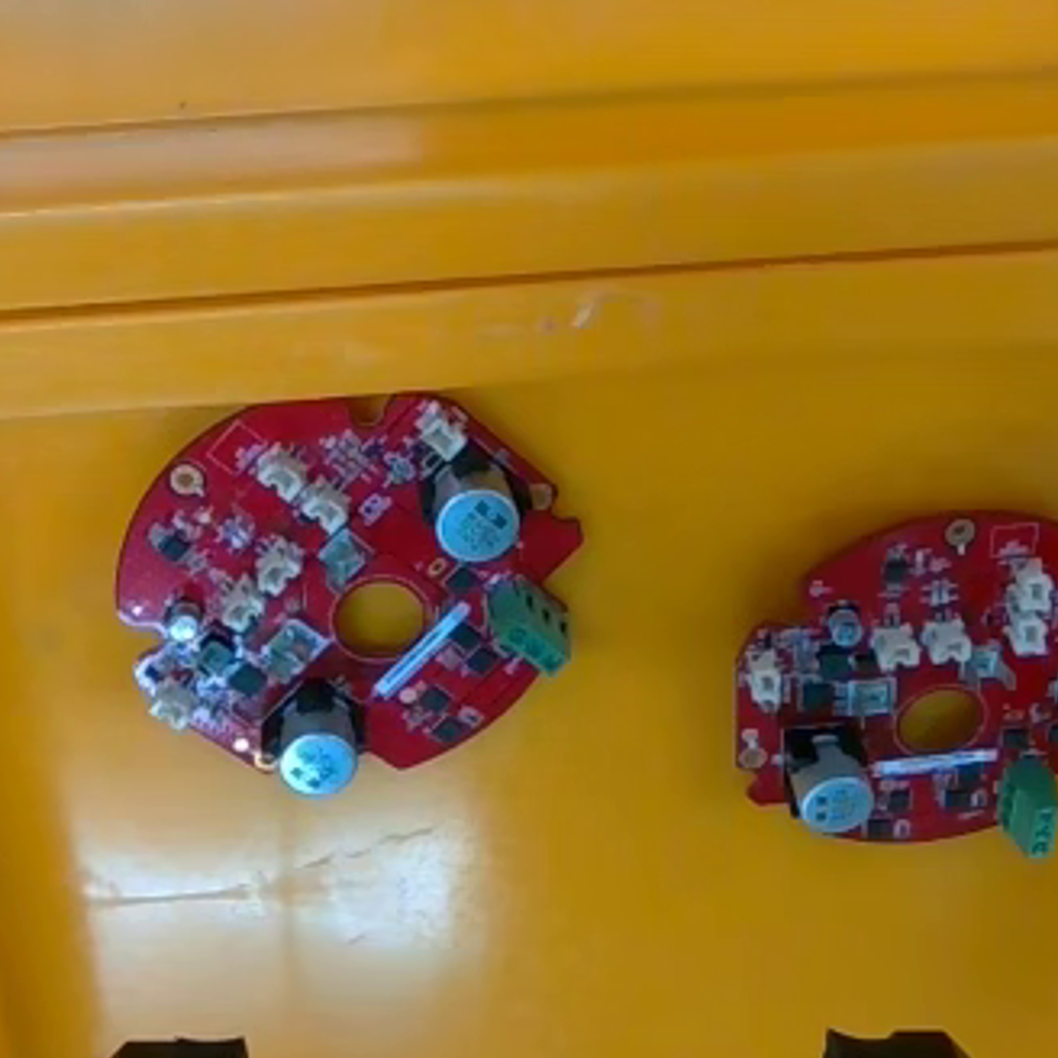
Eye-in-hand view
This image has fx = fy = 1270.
To fit around the green connector @ (527,620), the fingers should spread 19 millimetres.
